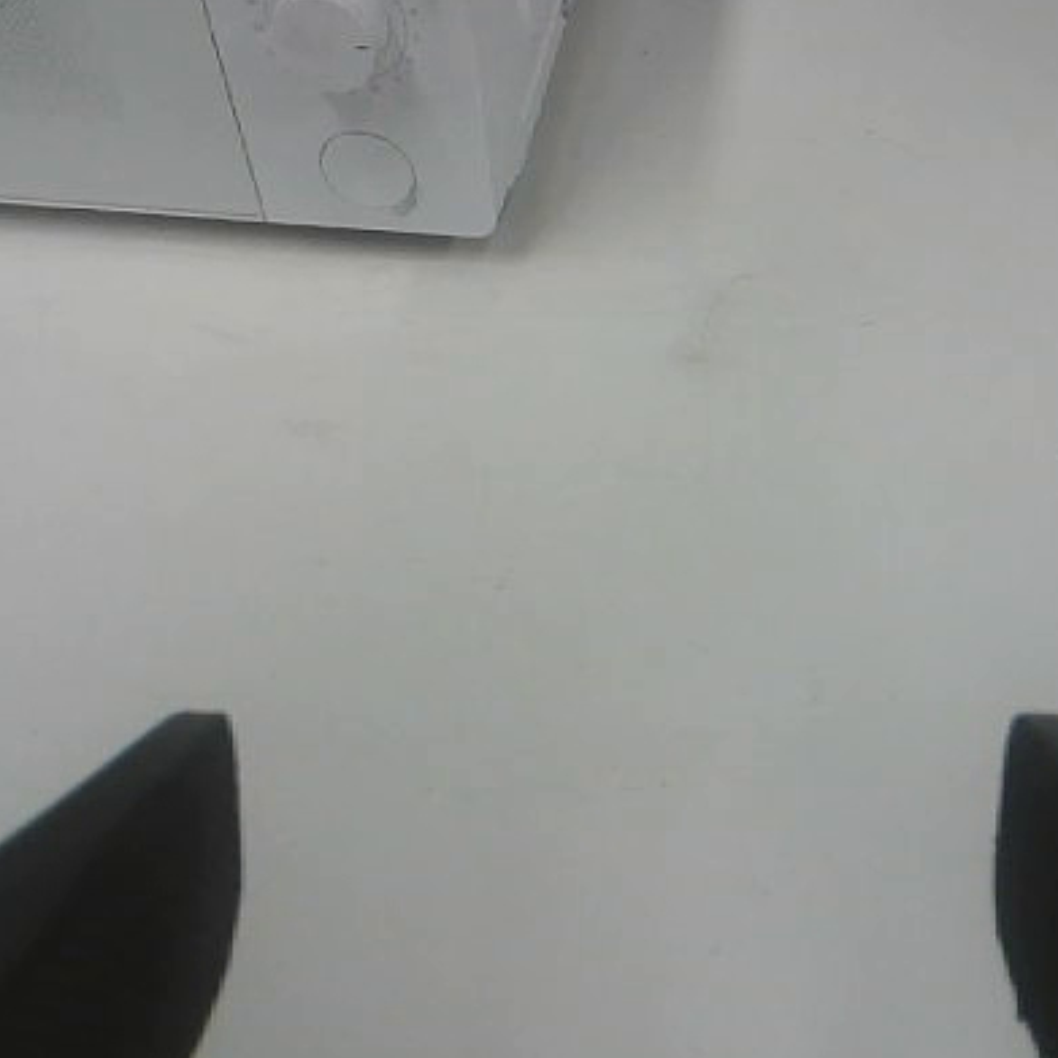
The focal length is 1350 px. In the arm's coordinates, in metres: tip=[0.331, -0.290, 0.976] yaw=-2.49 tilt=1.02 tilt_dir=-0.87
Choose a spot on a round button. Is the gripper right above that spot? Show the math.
Round button: pixel (372, 174)
Spot straight below the gripper: below the image
Offset right in the image ≈ -0.104 m
Offset up in the image ≈ 0.346 m
Image right, in the arm's axes = (cos(yaw), sin(yaw)) = (cos(-2.49), sin(-2.49)) = (-0.795, -0.606)
Image up, in the arm's axes = (-sin(yaw), cos(yaw)) = (0.606, -0.795)
Move = offset right * image right + offset up * image up = -0.104 * (-0.795, -0.606) + 0.346 * (0.606, -0.795) = (0.292, -0.212) m
Target = tip + move = (0.331, -0.290) + (0.292, -0.212) = (0.623, -0.502) m
Length of the move = sqrt(0.292^2 + (-0.212)^2) = 0.361 m
Lined up (within 0.02 m)? 0.361 >= 0.02, so no
